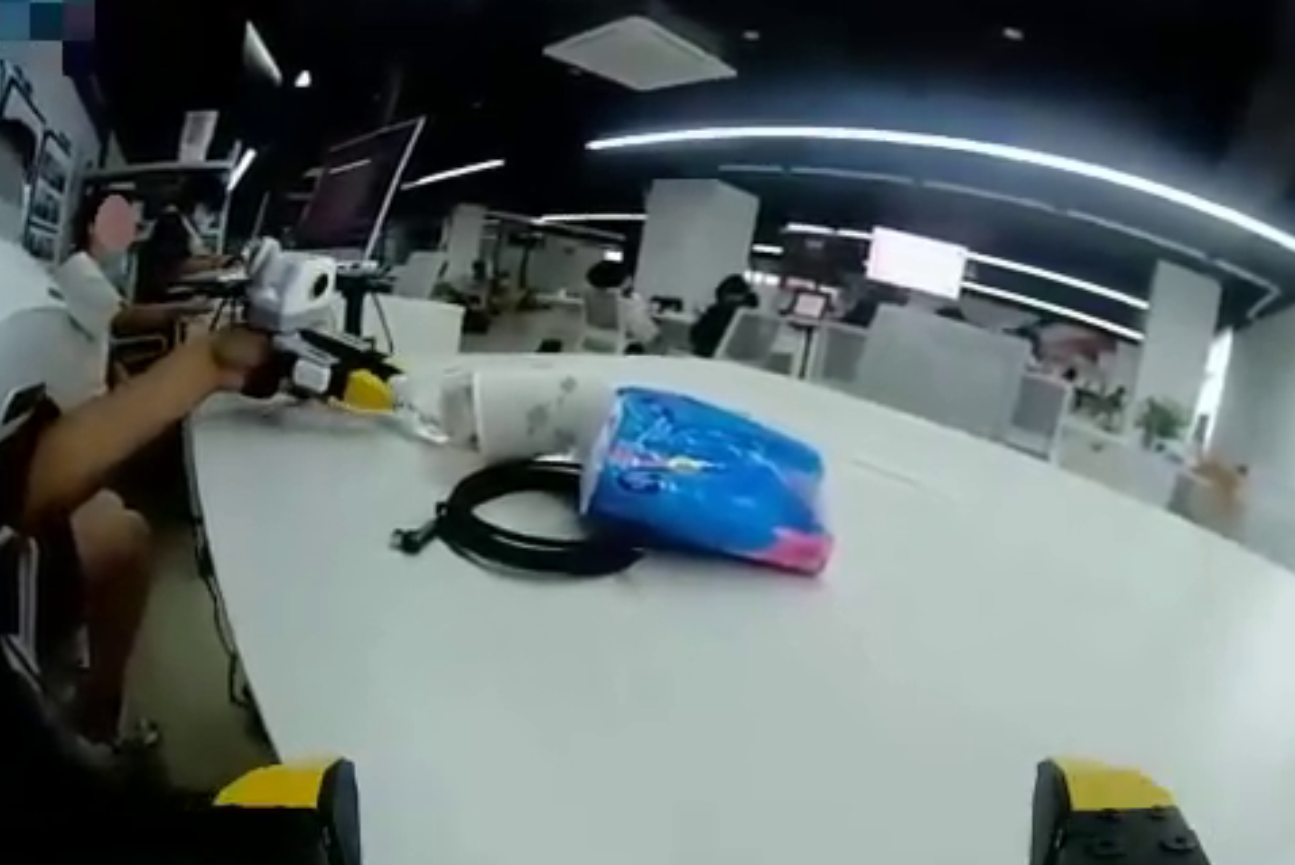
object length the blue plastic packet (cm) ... 12.7
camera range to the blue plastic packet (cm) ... 30.0
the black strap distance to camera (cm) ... 27.8
